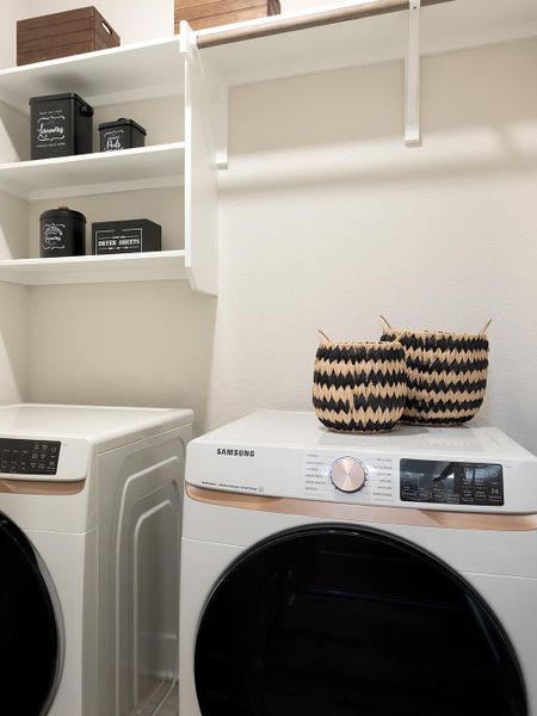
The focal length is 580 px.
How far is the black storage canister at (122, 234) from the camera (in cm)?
180.9
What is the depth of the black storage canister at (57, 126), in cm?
184.6
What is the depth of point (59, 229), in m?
1.856
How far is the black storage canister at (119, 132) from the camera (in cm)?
181.6
